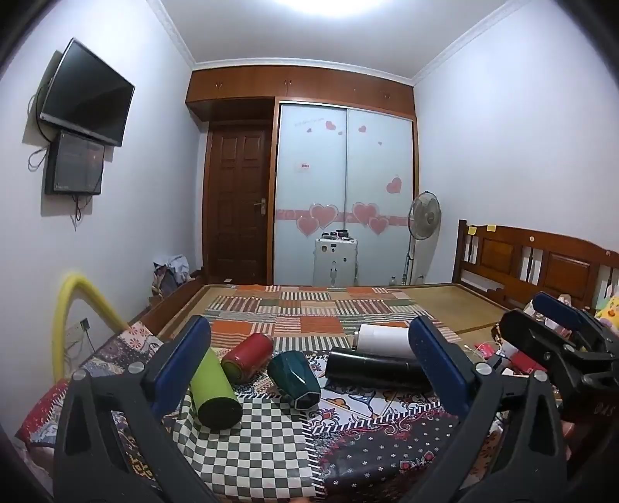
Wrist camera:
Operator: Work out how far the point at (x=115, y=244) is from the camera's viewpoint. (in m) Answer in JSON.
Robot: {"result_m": 1.19}
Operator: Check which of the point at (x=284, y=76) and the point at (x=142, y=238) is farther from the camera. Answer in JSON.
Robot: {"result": "point at (x=284, y=76)"}
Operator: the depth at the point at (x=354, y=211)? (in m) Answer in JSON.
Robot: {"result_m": 2.37}
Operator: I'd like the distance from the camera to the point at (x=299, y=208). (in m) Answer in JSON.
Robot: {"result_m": 2.33}
